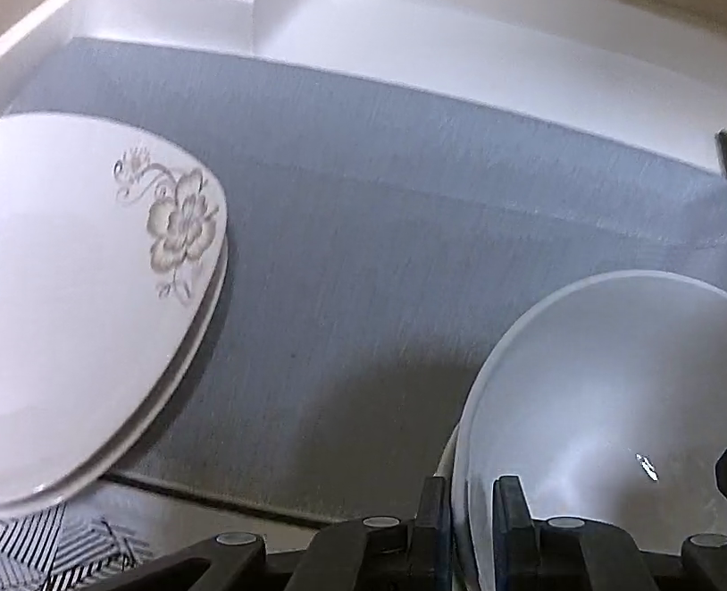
The depth gap between the spot at (216, 502) and the farther grey mat near (459, 232) is 10 cm.
From the look of it, the plain white bowl near (630, 411) is 19 cm from the camera.
The striped coaster near (14, 552) sits 23 cm from the camera.
Ranking the spot at (138, 393) and the spot at (673, 173) by depth, the farther comes out as the spot at (673, 173).
Between the spot at (506, 299) and the spot at (288, 83), the one closer to the camera is the spot at (506, 299).
A straight line from the grey mat near (459, 232) to the plain white bowl near (630, 411) would be 19 cm long.
From the camera's viewpoint, the closer of the spot at (539, 417) and the spot at (249, 296) is the spot at (539, 417).
